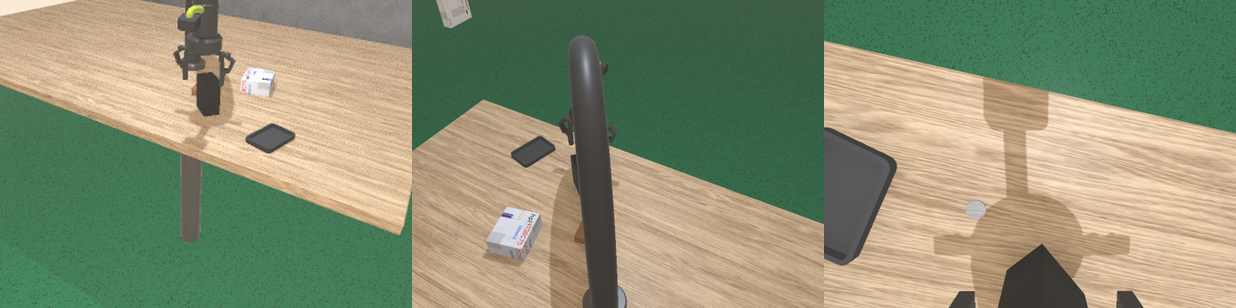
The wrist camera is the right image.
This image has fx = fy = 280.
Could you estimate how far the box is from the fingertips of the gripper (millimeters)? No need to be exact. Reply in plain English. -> Looks like 15 millimeters.
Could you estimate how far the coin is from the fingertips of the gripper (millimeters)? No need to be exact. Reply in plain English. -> Looks like 120 millimeters.
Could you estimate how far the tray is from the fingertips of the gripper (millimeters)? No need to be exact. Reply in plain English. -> Looks like 207 millimeters.
